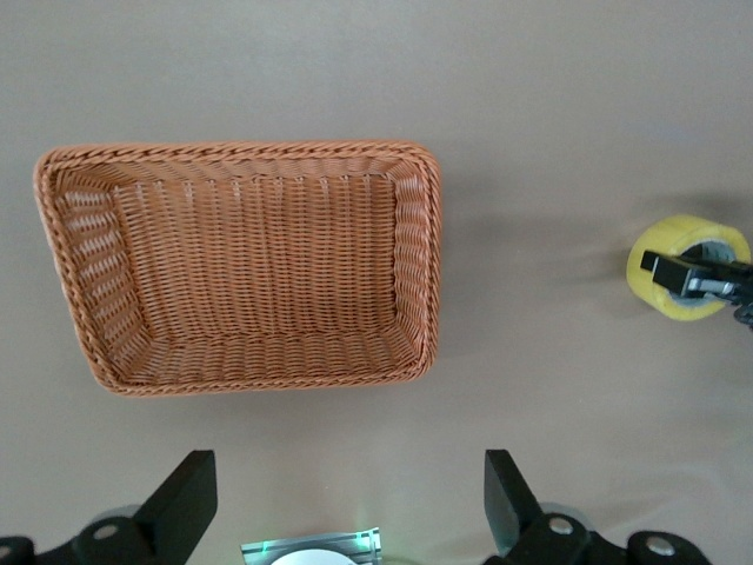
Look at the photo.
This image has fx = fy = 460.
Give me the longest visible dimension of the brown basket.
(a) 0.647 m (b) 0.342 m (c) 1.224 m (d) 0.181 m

b

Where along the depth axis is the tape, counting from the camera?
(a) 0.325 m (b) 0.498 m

b

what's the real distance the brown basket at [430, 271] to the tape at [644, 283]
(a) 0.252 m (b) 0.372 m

a

